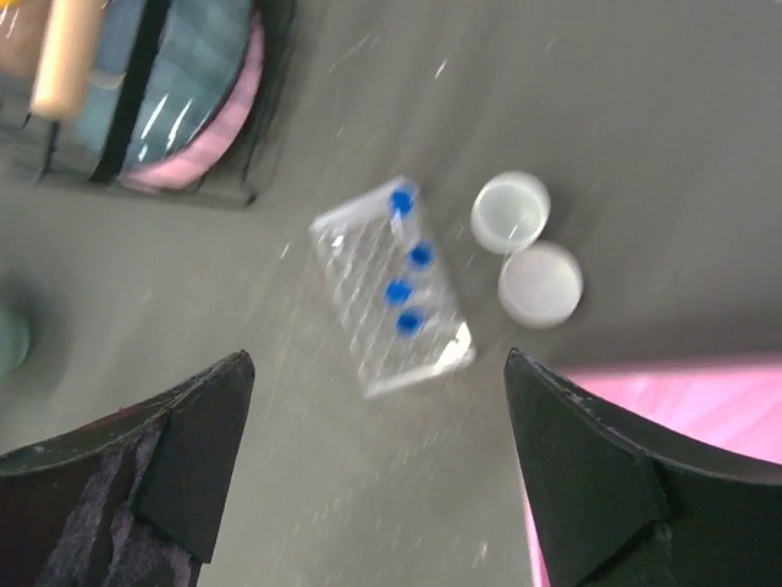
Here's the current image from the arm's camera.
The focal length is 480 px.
Question: tool tip to the rack near (391, 287), distance please
Report lengths in mm. Answer in JSON.
Answer: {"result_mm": 122}

